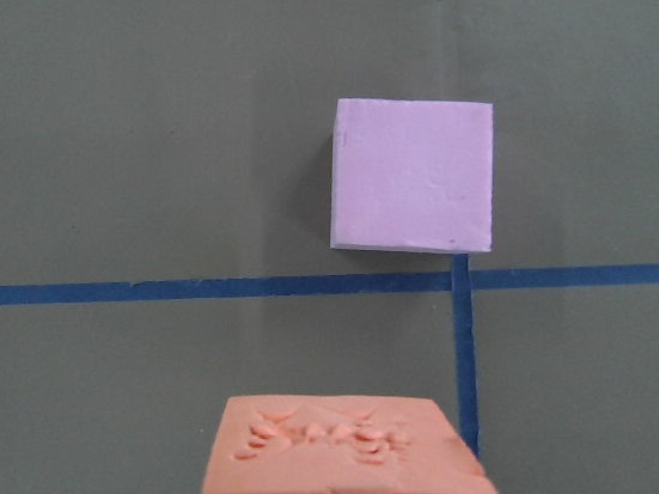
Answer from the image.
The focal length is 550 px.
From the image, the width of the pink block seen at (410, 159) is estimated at 6 centimetres.
